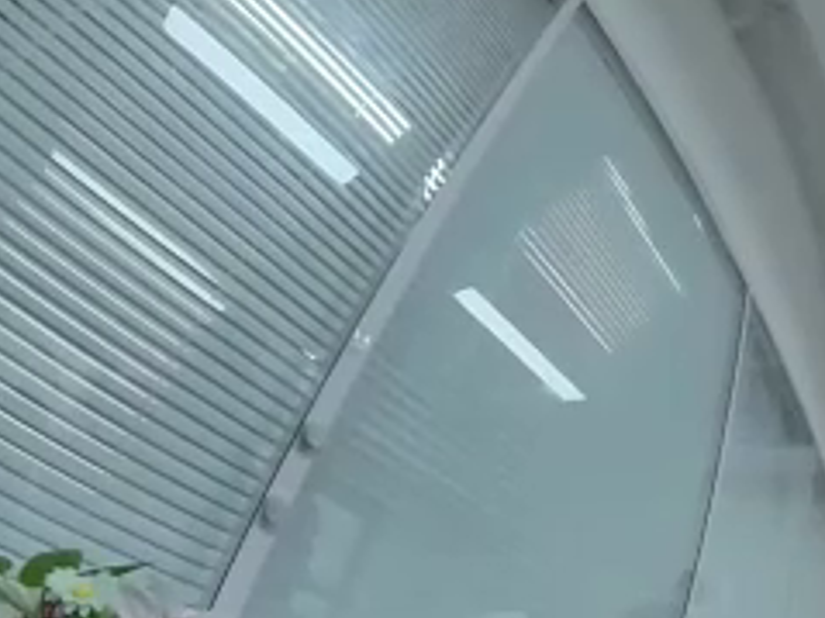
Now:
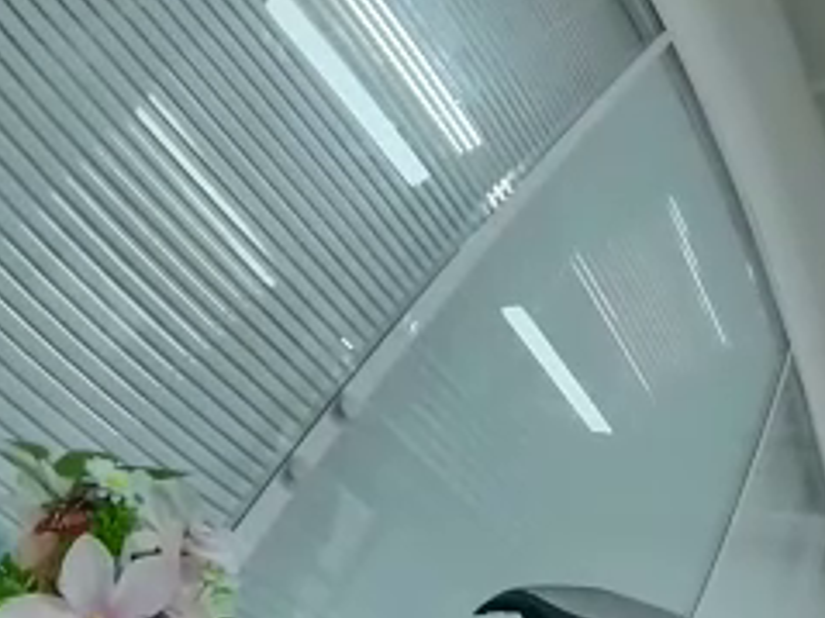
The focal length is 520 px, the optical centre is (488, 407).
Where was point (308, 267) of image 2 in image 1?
[256, 284]
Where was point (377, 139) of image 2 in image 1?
[299, 143]
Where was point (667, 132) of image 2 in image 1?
[595, 91]
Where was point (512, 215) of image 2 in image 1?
[453, 199]
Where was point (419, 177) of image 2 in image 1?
[350, 174]
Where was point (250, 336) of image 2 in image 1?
[205, 369]
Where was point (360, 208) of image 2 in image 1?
[298, 215]
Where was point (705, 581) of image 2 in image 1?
[701, 534]
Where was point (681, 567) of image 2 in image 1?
[676, 525]
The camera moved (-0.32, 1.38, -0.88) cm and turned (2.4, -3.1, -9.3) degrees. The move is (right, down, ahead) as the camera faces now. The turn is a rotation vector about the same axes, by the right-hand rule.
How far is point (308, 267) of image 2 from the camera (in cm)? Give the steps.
In image 1: (256, 284)
Lens distortion: too large to triangulate
Estimated depth ≈ 62.1 cm
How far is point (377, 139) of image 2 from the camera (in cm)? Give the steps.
In image 1: (299, 143)
Lens distortion: too large to triangulate
Estimated depth ≈ 67.3 cm
